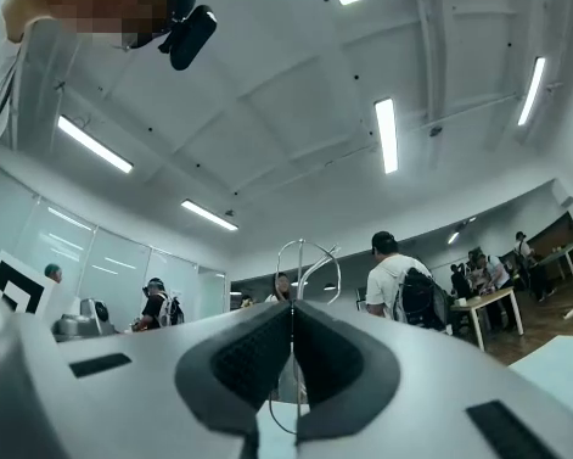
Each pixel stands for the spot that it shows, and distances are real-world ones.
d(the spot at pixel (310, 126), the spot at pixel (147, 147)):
2.79 m
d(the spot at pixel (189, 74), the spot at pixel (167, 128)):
0.97 m
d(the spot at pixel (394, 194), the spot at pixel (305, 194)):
1.84 m
